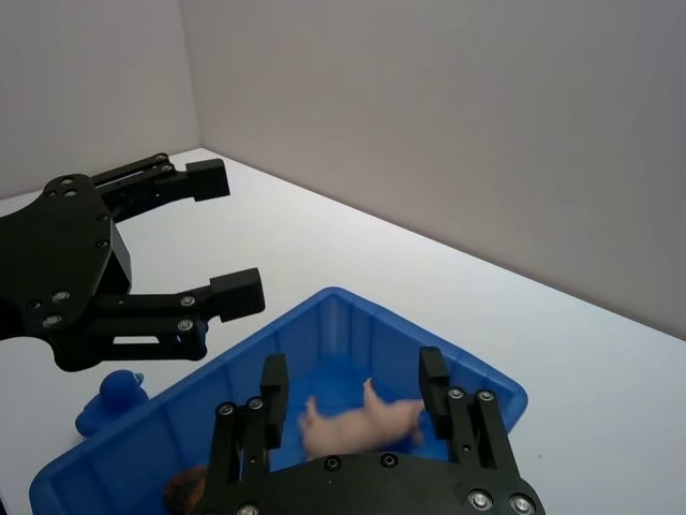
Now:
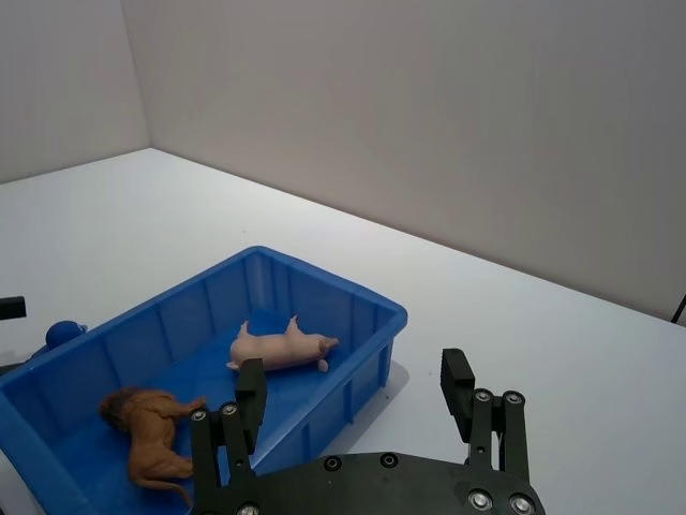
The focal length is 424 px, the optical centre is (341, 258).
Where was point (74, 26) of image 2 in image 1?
[129, 20]
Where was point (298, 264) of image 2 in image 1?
[384, 315]
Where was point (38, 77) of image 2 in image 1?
[91, 75]
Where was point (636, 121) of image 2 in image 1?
out of view
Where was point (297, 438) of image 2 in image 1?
out of view
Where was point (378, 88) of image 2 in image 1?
[468, 98]
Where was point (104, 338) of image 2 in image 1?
[167, 409]
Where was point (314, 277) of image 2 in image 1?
[405, 334]
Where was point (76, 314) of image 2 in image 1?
hidden
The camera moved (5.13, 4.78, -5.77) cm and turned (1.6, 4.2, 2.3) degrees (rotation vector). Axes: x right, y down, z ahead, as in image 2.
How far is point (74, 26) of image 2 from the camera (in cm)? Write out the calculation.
Same point in image 1: (129, 20)
Lens distortion: small
Corrected for the turn = (129, 20) rotated by (-1.6, -4.2, -2.3) degrees = (83, 35)
Parallax in x = 83 - 74 = 9 px, too small to triangulate
Depth ≈ 72.0 cm
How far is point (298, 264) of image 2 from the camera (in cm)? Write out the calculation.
Same point in image 1: (384, 315)
Lens distortion: small
Corrected for the turn = (384, 315) rotated by (-1.6, -4.2, -2.3) degrees = (355, 326)
Parallax in y = 326 - 264 = 62 px
Pixels from centre = 326 - 258 = 68 px
Depth = (focal length · move down - pixels from centre · move ahead) / parallax = (424 · 4.78 - 68 · (-5.77)) / 62 = (2026.72 - (-392.36)) / 62 = 2419.08 / 62 = 39.0 cm
